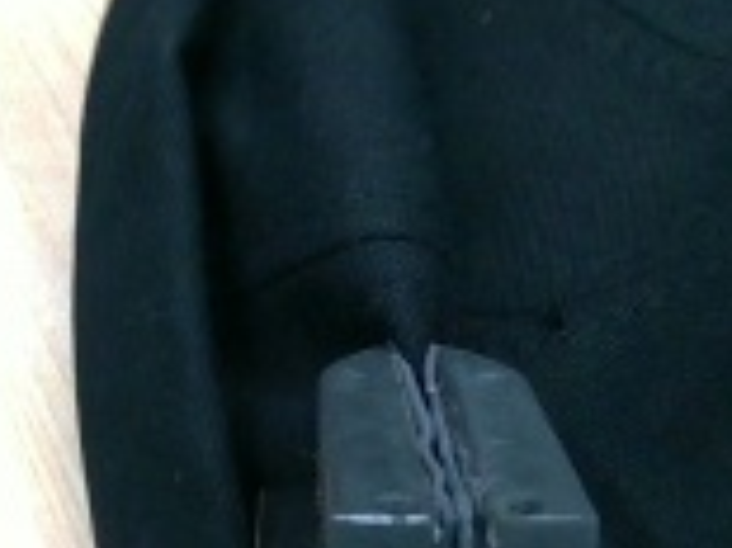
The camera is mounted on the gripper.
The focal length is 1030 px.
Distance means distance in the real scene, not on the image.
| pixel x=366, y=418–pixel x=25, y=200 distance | 14.0 cm. |
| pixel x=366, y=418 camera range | 9.5 cm. |
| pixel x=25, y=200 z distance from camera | 21.3 cm. |
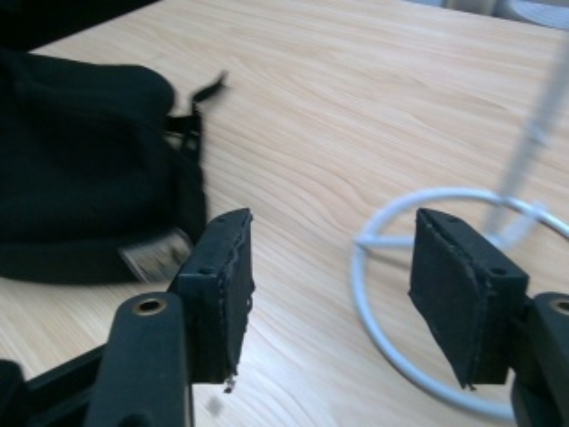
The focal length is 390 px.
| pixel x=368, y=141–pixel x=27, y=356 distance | 24.7 cm. |
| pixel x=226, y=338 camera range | 7.3 cm. |
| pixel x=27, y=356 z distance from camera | 19.3 cm. |
